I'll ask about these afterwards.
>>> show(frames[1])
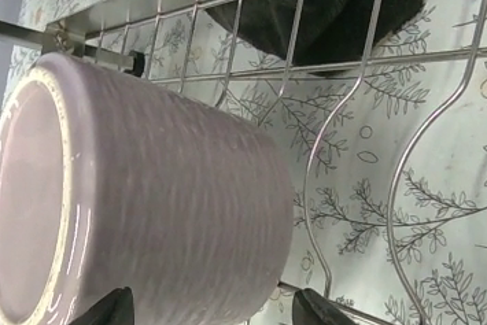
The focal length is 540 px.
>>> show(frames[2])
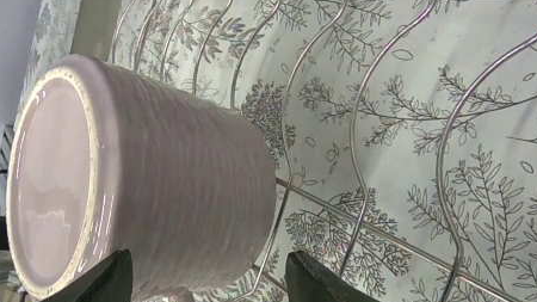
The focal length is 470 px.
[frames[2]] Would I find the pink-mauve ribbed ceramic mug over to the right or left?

left

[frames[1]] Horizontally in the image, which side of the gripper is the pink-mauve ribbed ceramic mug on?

left

